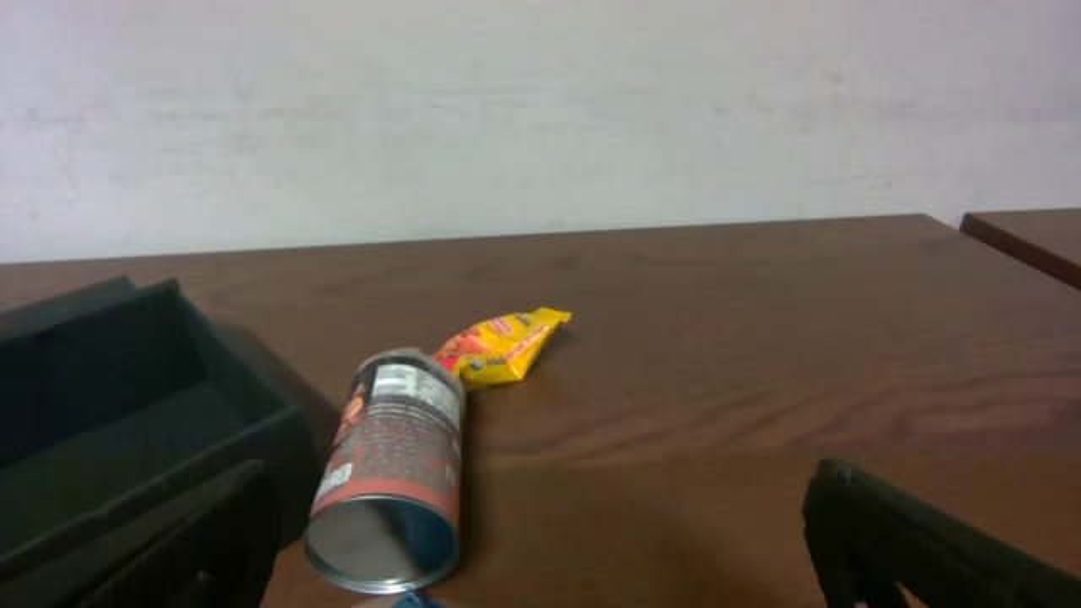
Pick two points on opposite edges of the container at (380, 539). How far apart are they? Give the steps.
Real span ≈ 5.8 cm
Edge pixels: (327, 469), (459, 474)
Apparent span = √((459 − 327)² + (474 − 469)²) = 132 px
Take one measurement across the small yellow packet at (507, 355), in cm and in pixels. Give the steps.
Real span ≈ 4.7 cm
Edge pixels: (498, 319), (514, 381)
Apparent span = √((514 − 498)² + (381 − 319)²) = 64 px
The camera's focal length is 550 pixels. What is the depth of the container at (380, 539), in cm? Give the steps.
Distance from the camera = focal length × real span ÷ apparent span = 550 × 5.8 ÷ 132 = 24.2 cm
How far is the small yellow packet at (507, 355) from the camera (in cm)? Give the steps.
Distance from the camera = focal length × real span ÷ apparent span = 550 × 4.7 ÷ 64 = 40.4 cm
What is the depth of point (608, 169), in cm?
57.9
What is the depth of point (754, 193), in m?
0.607
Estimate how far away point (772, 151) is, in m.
0.583
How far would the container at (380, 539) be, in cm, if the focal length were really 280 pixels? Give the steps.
Distance from the camera = focal length × real span ÷ apparent span = 280 × 5.8 ÷ 132 = 12.3 cm
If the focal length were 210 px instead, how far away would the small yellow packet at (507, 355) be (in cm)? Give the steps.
Distance from the camera = focal length × real span ÷ apparent span = 210 × 4.7 ÷ 64 = 15.4 cm
